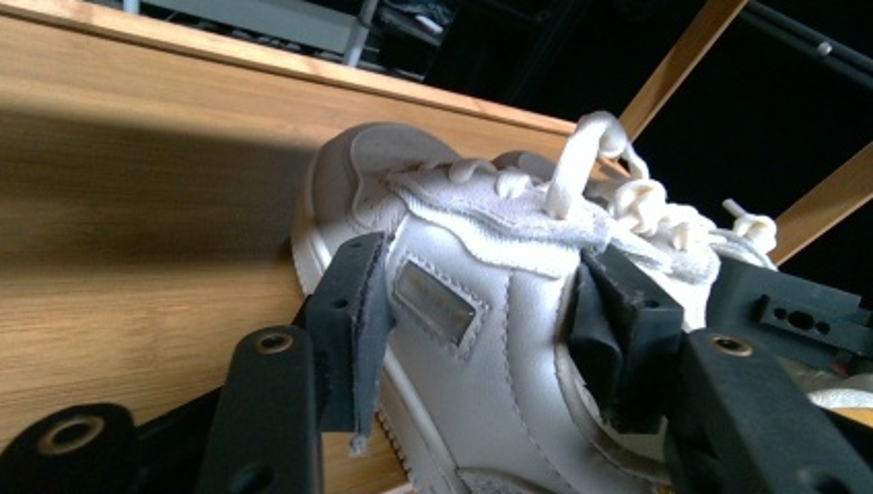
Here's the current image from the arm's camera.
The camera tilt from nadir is 54 degrees.
